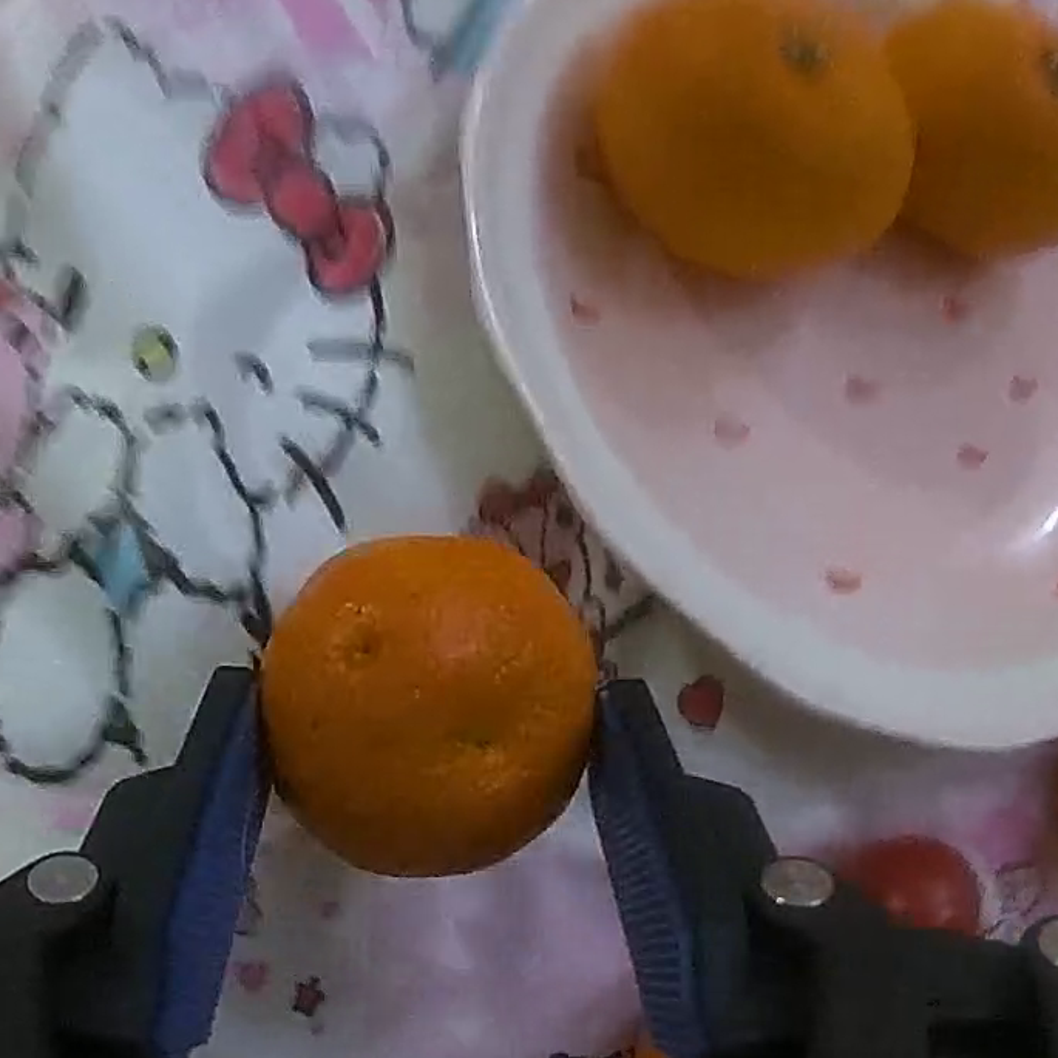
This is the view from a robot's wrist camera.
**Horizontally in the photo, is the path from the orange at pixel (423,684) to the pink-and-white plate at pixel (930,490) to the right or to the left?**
Right

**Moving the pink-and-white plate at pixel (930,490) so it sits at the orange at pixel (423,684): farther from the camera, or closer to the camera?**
Closer

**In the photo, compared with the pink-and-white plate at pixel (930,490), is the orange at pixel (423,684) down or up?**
Down

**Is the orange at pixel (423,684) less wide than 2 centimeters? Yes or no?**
No

